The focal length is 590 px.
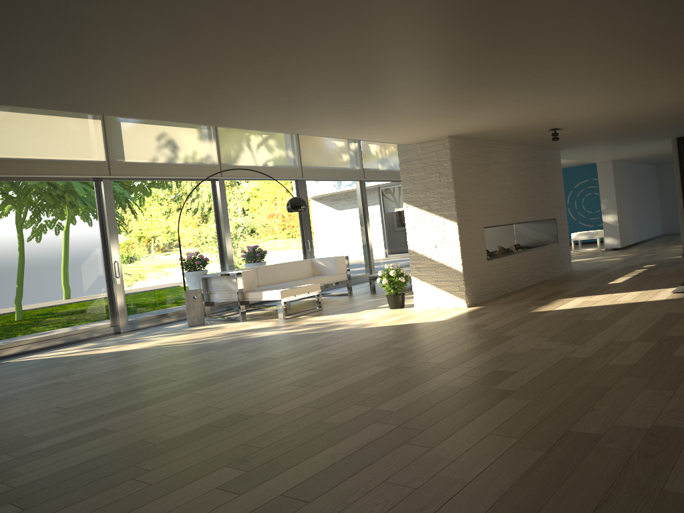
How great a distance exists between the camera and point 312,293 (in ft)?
25.9

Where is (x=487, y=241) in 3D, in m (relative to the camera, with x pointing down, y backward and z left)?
(-0.20, -16.28, -3.99)

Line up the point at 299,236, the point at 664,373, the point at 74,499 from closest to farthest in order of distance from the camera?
the point at 74,499 < the point at 664,373 < the point at 299,236

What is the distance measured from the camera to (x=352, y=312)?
24.2ft

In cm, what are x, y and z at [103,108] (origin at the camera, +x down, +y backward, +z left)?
(-91, -384, 154)

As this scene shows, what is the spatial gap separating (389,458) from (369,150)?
1030cm

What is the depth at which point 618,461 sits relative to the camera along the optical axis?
2.23m

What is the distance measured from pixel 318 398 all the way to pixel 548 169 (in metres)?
6.76

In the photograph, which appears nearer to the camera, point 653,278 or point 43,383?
point 43,383

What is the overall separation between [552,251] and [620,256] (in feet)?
10.1

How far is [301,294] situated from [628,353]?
457cm

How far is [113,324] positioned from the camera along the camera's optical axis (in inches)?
312

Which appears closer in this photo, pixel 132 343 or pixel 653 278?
pixel 132 343

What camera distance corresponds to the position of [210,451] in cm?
284

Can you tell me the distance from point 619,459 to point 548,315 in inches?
137

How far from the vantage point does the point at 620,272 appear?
8.51 meters

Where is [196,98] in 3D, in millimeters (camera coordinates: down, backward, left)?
(-977, -3849, 944)

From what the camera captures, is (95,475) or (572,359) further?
(572,359)

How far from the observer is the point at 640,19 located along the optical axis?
3242mm

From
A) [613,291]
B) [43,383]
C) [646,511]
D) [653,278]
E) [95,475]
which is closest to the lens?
[646,511]

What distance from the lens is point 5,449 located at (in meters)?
3.25

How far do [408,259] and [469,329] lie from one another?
27.0 feet

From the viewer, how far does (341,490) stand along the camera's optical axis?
2.24 m
